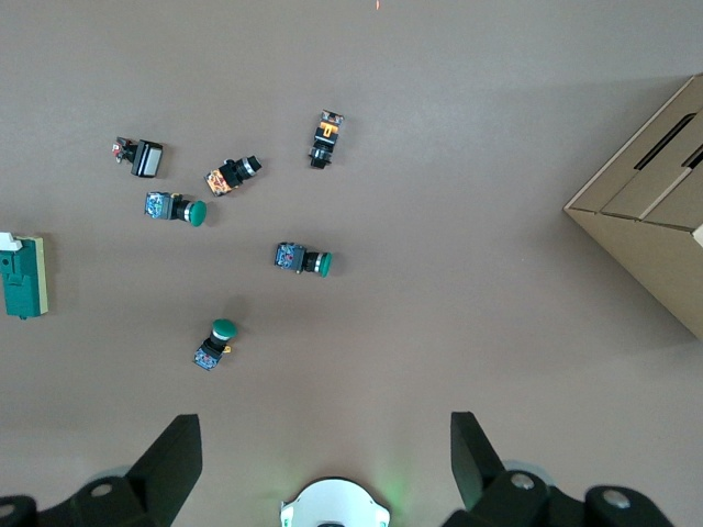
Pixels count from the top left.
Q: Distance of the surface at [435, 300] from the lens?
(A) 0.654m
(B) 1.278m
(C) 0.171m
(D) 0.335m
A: (A)
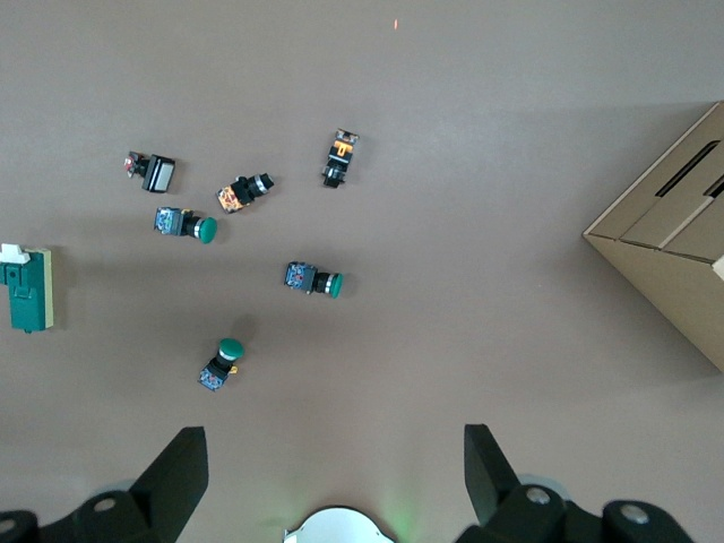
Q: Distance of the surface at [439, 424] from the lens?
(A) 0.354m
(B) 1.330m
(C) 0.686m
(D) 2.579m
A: (C)
